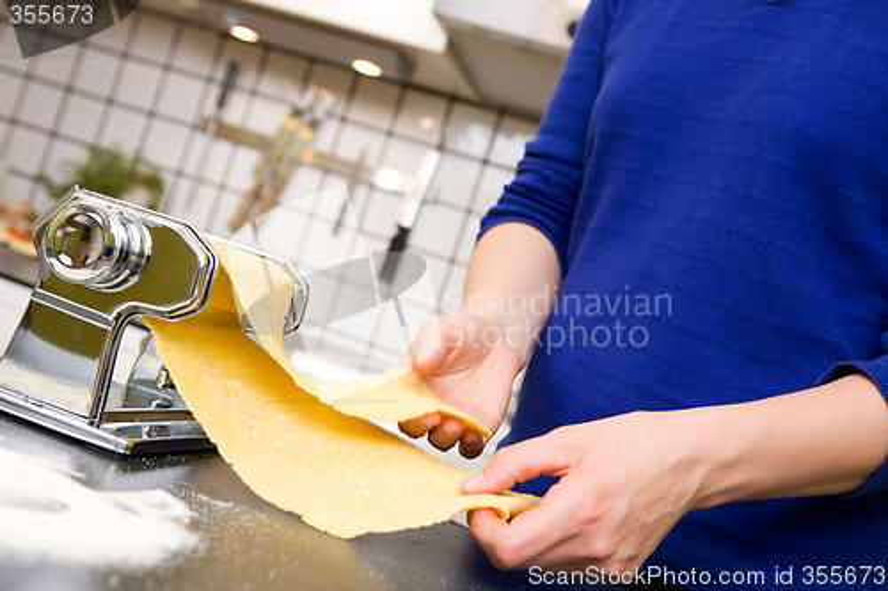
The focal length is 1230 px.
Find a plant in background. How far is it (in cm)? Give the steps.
Pixel: (111, 176)
Endpoints: (39, 174), (164, 183)
Size in the image = sqrt((164 - 39)^2 + (183 - 174)^2) = 125 px
True size ≈ 25.6 cm
Distance = focal length * true size / size in the image = 1230 * 25.6 / 125 = 251.9 cm
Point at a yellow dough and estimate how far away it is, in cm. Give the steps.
Pixel: (309, 416)
Endpoints: (146, 320), (512, 515)
Size in the image = sqrt((512 - 146)^2 + (515 - 320)^2) = 415 px
True size ≈ 27.9 cm
Distance = focal length * true size / size in the image = 1230 * 27.9 / 415 = 82.7 cm
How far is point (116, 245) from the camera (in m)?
0.784
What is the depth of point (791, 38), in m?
1.001
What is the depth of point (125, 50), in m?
2.617
